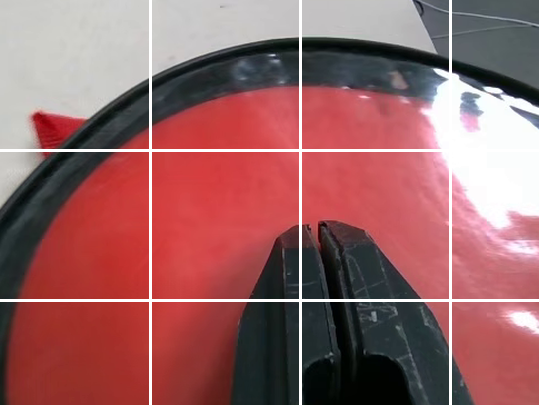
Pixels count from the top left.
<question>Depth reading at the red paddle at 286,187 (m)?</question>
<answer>It's roughly 0.125 m from the lens.</answer>
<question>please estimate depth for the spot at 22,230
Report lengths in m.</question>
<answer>0.106 m or so.</answer>
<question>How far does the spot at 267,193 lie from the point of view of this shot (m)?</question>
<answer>Its depth is about 0.124 m.</answer>
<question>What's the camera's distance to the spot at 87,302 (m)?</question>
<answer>I'd estimate 0.100 m.</answer>
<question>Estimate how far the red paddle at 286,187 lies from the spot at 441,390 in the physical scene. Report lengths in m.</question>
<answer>About 0.077 m.</answer>
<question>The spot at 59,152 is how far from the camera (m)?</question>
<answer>0.120 m.</answer>
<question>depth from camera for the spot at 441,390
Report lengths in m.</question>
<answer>Close to 0.056 m.</answer>
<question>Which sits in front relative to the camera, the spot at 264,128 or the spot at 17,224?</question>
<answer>The spot at 17,224 is closer to the camera.</answer>
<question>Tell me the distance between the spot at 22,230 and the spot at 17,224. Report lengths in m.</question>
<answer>It comes to 0.002 m.</answer>
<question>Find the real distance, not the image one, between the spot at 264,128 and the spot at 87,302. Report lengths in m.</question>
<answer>roughly 0.071 m</answer>
